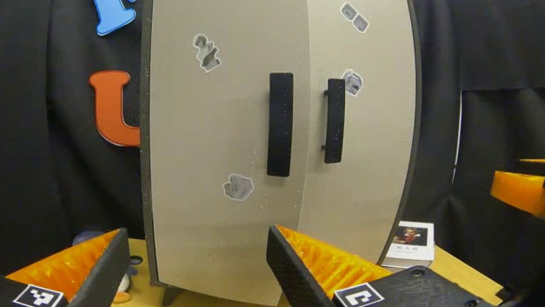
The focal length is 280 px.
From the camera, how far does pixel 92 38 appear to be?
2.495 ft

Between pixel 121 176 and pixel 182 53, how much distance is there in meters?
0.761

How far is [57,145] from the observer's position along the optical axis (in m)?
0.805

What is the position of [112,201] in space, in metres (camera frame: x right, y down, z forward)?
(-0.602, 0.236, 0.941)

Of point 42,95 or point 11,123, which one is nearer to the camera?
point 11,123

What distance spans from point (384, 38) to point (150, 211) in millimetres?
513

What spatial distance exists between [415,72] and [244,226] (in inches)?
16.13

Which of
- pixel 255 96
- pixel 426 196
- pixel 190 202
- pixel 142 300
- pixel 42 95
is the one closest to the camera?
pixel 255 96

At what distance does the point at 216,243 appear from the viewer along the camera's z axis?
0.420m

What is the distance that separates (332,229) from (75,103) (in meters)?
0.933

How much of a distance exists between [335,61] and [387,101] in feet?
0.402

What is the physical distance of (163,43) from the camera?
35.7cm

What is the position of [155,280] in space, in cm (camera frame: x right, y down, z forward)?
(-21.1, 30.3, 47.5)

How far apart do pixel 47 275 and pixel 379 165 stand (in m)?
0.478

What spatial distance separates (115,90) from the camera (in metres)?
0.835

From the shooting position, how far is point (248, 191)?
1.276ft

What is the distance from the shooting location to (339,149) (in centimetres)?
39.5

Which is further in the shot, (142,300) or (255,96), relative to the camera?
(142,300)

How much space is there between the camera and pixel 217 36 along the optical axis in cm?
34.3

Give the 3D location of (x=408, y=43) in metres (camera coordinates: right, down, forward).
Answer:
(0.258, -0.203, 0.424)

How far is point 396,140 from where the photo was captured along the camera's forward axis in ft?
1.523

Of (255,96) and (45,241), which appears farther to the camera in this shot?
(45,241)

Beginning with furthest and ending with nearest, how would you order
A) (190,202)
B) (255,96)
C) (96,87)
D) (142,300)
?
(96,87)
(142,300)
(190,202)
(255,96)
